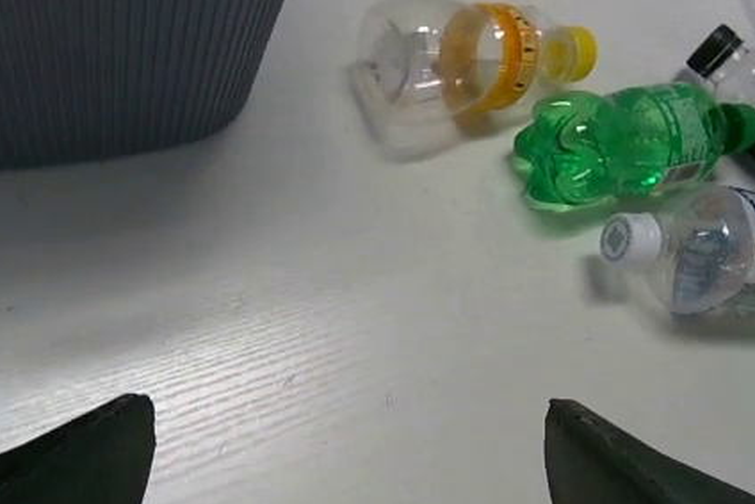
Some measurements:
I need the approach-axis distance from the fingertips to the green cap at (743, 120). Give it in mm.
286 mm
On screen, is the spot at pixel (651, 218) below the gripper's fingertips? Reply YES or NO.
NO
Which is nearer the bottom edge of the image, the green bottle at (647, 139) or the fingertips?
the fingertips
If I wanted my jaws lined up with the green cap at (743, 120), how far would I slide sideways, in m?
right by 0.23 m
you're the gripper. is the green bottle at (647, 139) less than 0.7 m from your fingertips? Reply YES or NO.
YES
